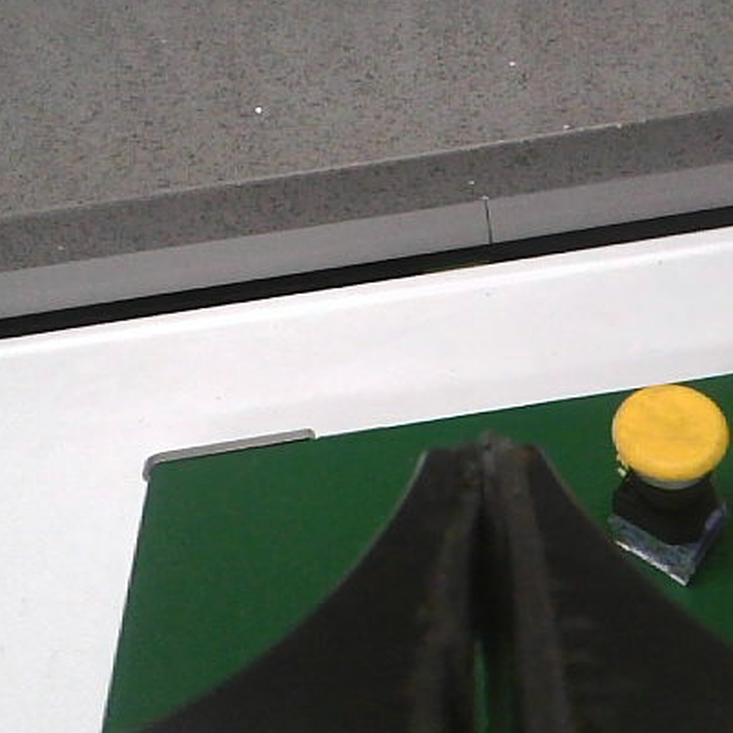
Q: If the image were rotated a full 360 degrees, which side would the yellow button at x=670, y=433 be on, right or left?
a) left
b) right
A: b
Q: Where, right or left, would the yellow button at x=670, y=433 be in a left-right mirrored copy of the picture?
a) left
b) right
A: a
